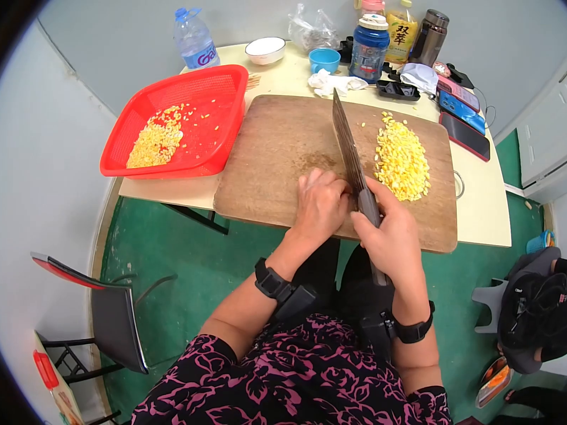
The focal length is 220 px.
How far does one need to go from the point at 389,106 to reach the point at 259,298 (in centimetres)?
49.7

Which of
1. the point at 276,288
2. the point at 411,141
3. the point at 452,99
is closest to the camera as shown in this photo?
the point at 276,288

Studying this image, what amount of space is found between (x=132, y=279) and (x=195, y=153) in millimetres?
1242

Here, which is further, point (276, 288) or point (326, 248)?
point (326, 248)

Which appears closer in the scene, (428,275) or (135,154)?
(135,154)

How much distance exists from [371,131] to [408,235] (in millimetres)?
264

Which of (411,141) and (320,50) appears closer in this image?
(411,141)

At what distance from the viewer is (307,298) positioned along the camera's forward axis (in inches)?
11.75

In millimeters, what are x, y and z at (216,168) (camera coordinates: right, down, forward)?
(-126, -82, 390)

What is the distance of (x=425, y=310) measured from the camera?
205mm

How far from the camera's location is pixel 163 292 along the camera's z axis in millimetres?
1108

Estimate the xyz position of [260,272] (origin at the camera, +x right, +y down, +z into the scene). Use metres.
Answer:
(-0.035, 0.088, 0.310)

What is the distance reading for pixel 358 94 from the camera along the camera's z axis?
0.453 m

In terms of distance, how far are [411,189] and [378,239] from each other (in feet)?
0.592

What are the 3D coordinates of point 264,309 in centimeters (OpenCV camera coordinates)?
(-3.1, 14.4, 30.1)

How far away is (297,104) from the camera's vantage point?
42.0cm

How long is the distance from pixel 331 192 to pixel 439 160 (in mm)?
263

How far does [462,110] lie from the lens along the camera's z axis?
0.387 meters

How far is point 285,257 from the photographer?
29.9 centimetres

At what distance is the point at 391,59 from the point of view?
1.567 feet

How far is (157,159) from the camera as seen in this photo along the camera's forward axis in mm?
452

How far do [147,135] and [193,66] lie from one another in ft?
0.801

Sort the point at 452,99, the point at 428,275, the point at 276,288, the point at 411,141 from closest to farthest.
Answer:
the point at 276,288 → the point at 411,141 → the point at 452,99 → the point at 428,275
